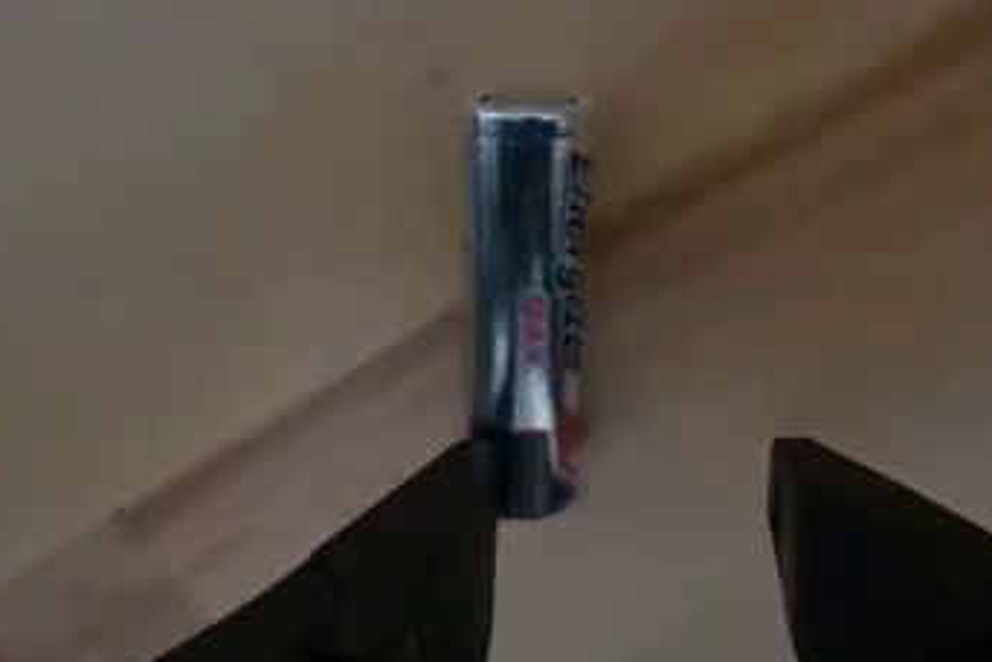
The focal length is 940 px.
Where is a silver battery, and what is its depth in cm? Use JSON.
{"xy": [529, 297], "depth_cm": 10.3}
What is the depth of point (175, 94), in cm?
11.0
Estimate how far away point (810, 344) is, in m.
0.112
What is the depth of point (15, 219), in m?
0.118
